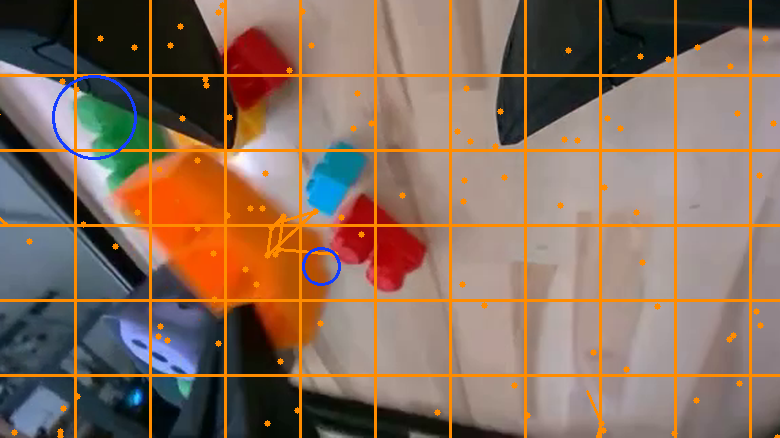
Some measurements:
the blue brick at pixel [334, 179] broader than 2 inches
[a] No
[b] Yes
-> a
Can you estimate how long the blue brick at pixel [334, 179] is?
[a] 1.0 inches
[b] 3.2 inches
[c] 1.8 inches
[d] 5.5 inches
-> c
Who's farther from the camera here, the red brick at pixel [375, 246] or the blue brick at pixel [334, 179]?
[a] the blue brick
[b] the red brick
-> b
